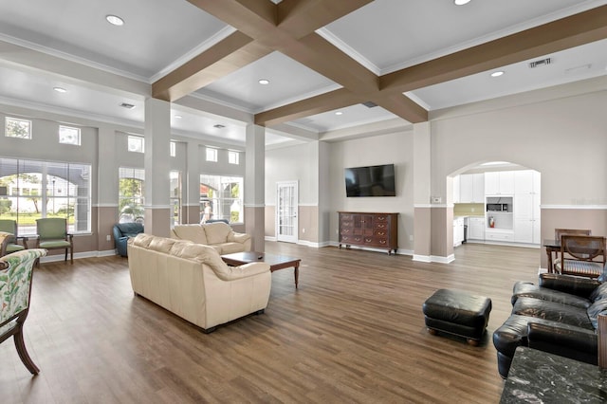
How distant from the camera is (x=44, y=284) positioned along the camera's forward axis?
487cm

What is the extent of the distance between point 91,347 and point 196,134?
707 centimetres

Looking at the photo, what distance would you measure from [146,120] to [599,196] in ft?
25.1

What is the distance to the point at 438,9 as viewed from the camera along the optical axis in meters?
3.24

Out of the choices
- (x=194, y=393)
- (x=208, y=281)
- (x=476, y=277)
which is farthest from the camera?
(x=476, y=277)

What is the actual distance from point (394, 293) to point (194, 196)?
22.2ft

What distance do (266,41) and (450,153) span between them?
188 inches

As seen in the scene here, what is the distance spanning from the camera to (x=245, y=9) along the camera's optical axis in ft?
9.26

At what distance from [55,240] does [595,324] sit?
28.2 feet

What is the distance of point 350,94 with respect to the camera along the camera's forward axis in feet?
16.8

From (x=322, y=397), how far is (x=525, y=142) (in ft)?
19.0

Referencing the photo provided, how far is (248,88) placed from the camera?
5.54 meters

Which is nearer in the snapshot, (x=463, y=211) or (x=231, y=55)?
(x=231, y=55)

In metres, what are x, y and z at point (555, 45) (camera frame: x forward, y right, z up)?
(3.44, 2.85, 1.78)

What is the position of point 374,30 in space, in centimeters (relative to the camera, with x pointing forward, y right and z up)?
(364, 85, 205)

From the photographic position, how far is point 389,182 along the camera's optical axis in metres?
7.91

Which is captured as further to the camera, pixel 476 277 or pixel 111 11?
pixel 476 277

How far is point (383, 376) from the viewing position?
2.36 m

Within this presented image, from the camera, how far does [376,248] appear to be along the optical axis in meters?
8.08

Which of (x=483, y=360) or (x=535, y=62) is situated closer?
(x=483, y=360)

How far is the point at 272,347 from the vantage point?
2824 mm

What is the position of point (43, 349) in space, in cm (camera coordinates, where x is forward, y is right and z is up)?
(278, -238, -135)

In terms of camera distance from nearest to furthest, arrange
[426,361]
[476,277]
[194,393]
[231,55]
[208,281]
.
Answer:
[194,393]
[426,361]
[208,281]
[231,55]
[476,277]
